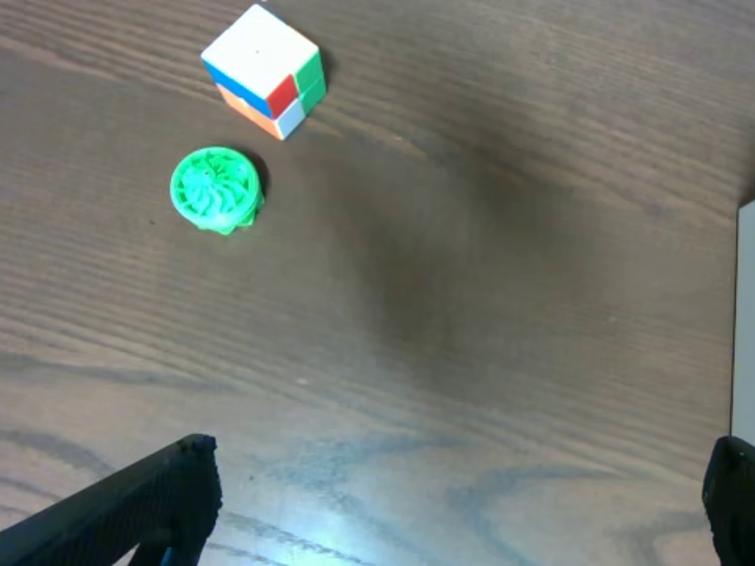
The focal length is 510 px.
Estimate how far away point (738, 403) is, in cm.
33.8
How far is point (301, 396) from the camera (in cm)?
31.4
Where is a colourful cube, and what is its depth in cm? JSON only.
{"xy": [260, 60], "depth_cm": 30.6}
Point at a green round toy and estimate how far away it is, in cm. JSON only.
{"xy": [216, 189], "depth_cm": 31.2}
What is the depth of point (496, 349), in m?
0.34
